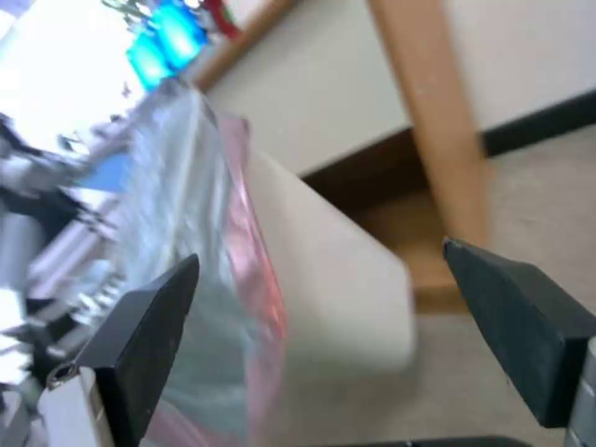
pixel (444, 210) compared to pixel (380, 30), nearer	pixel (380, 30)
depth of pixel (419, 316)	553 mm
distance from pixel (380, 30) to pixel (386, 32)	8 mm
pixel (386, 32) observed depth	320 mm
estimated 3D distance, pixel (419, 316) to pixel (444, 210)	202 mm
